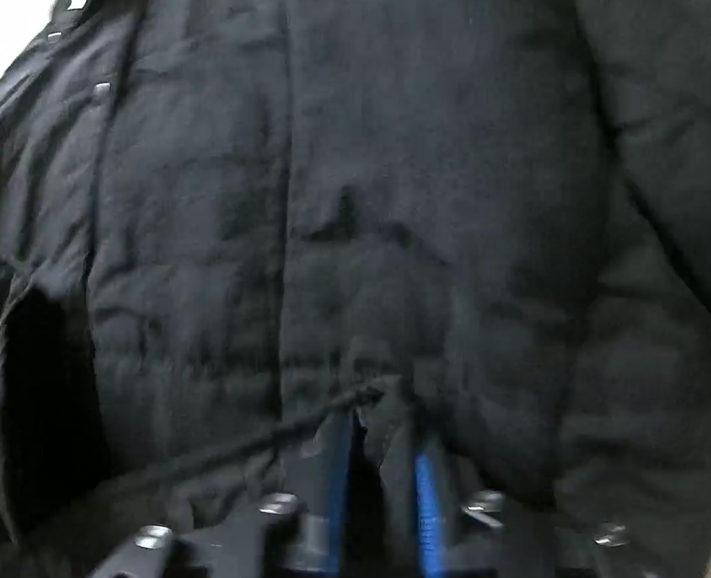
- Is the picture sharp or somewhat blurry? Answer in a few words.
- Somewhat blurry
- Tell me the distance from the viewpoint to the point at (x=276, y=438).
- 14.1 centimetres
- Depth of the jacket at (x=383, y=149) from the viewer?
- 14.0 centimetres
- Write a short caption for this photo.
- Gripper close to dark padded fabric
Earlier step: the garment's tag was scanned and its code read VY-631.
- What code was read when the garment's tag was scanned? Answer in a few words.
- VY-631
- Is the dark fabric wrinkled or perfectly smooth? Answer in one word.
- Wrinkled
